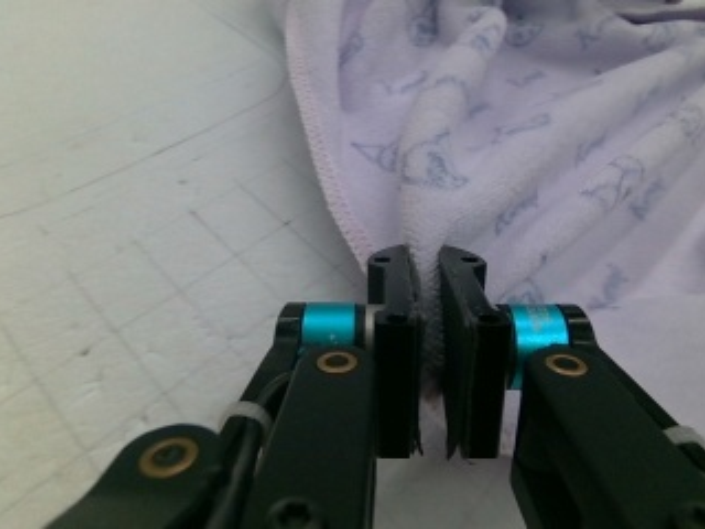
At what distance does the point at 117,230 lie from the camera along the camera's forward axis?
15.1 cm

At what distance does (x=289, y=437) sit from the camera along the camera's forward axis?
0.056m

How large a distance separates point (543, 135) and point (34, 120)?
0.187 metres

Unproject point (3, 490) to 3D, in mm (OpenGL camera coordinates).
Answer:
(-74, -48, -105)

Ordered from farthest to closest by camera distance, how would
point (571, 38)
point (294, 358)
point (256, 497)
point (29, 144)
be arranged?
point (571, 38)
point (29, 144)
point (294, 358)
point (256, 497)

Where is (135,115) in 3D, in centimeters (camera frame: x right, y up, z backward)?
(-8.3, 5.7, -18.7)

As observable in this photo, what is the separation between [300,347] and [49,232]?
0.109 meters

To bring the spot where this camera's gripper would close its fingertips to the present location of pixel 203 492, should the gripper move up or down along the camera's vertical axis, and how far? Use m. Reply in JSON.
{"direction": "down", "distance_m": 0.017}

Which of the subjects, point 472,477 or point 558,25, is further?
point 558,25

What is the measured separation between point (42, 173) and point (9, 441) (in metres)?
0.092

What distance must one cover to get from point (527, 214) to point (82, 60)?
0.632 ft

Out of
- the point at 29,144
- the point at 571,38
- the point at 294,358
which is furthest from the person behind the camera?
the point at 571,38

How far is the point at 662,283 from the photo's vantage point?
15.5cm

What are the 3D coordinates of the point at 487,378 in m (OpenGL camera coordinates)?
(0.022, -0.018, -0.077)

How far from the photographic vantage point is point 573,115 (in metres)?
0.180

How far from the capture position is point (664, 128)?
0.185 m

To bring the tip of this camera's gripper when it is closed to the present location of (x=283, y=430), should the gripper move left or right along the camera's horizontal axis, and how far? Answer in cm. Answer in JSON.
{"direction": "left", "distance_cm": 2.3}

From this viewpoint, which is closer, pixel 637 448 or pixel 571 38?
pixel 637 448

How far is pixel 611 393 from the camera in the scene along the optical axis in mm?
62

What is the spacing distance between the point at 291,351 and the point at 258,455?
21 millimetres

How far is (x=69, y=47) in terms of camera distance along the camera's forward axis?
212mm

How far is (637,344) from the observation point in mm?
124

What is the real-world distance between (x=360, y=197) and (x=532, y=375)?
0.333 feet

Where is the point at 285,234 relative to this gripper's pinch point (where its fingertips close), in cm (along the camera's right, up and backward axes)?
(-3.6, 1.7, -4.3)

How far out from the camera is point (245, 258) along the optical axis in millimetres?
149

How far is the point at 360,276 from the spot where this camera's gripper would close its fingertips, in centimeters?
3.5
